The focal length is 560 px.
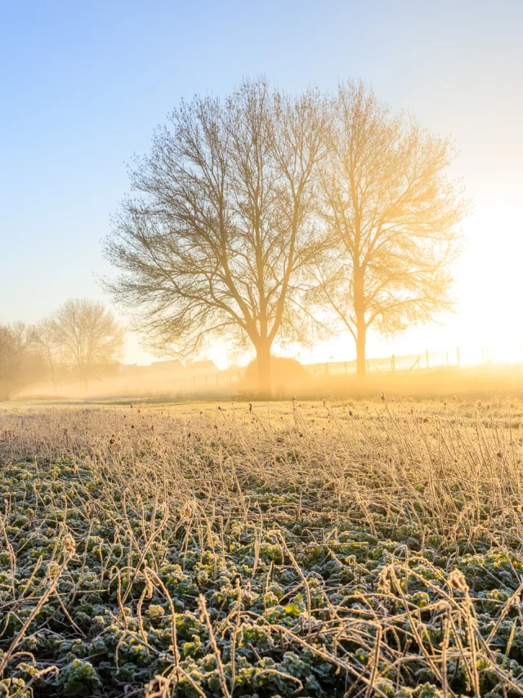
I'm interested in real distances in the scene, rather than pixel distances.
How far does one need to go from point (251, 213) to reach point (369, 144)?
572 cm

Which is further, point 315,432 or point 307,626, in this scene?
point 315,432

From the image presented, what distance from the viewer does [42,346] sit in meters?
58.2

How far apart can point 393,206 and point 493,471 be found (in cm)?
1998

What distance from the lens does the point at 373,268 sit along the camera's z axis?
78.1 ft

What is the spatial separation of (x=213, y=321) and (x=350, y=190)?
8.01 metres

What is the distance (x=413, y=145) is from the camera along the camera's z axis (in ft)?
75.2

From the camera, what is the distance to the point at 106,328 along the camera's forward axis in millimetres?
57031

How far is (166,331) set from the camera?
22328 millimetres

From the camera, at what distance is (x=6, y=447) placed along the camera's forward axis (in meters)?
8.27

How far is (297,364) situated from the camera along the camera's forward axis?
35.8 m

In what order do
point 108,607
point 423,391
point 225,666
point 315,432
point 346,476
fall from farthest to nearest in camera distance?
1. point 423,391
2. point 315,432
3. point 346,476
4. point 108,607
5. point 225,666

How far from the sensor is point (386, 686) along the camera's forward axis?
7.26ft

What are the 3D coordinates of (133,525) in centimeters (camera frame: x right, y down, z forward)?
(-106, 147, 466)

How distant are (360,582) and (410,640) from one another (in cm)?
95

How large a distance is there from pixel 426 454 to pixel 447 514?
1.25m

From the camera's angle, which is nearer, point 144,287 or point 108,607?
point 108,607

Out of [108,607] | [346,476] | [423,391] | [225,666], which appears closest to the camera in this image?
[225,666]

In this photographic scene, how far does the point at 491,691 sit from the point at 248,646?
107 centimetres

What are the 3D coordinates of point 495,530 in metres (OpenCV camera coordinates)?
(1.63, 1.26, 3.89)

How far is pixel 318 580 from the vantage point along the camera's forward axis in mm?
3398

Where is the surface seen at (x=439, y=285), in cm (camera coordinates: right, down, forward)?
(733, -261, 2312)

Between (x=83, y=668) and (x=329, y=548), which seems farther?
(x=329, y=548)
